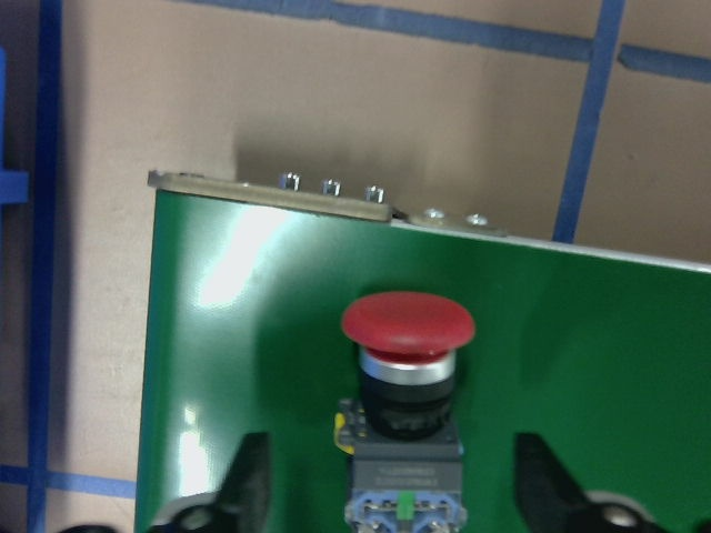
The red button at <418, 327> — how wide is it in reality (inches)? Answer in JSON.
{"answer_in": 0.9}
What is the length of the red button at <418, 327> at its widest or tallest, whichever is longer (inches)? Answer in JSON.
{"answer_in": 1.7}
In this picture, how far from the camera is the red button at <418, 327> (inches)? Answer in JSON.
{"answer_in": 6.4}
